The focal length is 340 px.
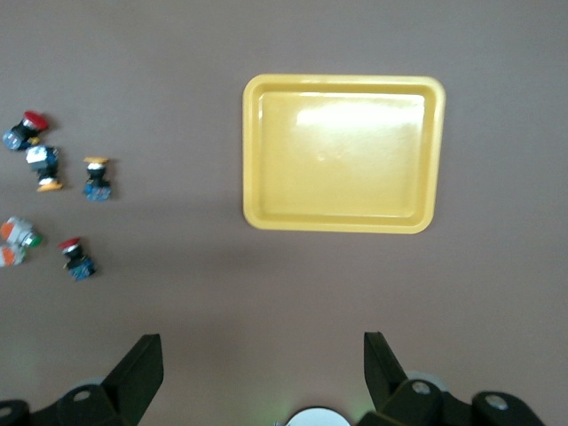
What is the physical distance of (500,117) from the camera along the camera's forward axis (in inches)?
22.94

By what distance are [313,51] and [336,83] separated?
0.071m

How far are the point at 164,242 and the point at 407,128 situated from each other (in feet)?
1.630

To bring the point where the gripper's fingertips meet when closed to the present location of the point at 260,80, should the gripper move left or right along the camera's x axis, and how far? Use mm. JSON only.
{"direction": "left", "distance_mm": 32}

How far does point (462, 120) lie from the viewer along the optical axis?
58.7cm

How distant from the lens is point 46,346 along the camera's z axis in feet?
2.377

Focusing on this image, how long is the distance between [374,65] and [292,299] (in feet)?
1.477

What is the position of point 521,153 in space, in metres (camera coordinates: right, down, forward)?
(0.409, -0.107, 0.591)

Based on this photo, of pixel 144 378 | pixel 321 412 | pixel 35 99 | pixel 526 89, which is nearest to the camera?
pixel 144 378

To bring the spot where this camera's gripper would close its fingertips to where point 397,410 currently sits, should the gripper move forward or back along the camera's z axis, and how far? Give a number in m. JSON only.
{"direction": "back", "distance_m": 0.071}

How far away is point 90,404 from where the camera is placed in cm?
9.9

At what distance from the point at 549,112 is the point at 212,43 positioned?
1.925 ft

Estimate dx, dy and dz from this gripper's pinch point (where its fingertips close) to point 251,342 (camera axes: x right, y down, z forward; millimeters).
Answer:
(-59, 199, 529)

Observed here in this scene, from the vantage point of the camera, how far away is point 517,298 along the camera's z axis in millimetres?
641

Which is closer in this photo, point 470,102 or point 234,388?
point 470,102

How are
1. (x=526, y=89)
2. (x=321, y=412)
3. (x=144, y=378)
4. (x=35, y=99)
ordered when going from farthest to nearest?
(x=321, y=412)
(x=35, y=99)
(x=526, y=89)
(x=144, y=378)

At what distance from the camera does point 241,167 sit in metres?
0.626

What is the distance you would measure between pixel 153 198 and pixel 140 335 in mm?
292

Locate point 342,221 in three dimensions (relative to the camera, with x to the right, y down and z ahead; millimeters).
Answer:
(101, 13, 620)

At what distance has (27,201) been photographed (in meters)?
0.666

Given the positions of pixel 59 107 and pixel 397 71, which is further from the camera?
pixel 59 107

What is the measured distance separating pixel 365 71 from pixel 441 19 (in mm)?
145

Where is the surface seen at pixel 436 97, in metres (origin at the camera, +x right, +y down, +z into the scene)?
(0.248, -0.193, 0.563)

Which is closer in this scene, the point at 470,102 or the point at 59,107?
the point at 470,102

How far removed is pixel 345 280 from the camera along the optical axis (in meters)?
0.655

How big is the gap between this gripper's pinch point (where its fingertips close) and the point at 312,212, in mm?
479

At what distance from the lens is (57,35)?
0.602 metres
